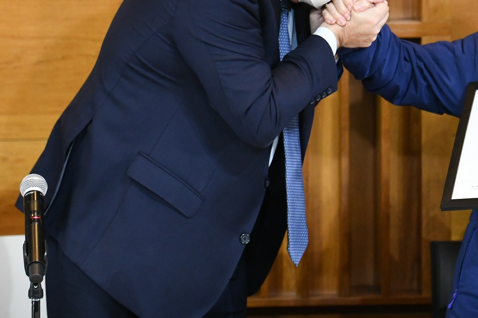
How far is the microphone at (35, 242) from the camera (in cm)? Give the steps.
Edges: (33, 173), (33, 310)
Real span across the view ≈ 23.9 cm
Apparent span = 310 − 173 = 137 px
Focal length ≈ 2630 px
Distance from the camera = focal length × real span ÷ apparent span = 2630 × 23.9 ÷ 137 = 458.8 cm
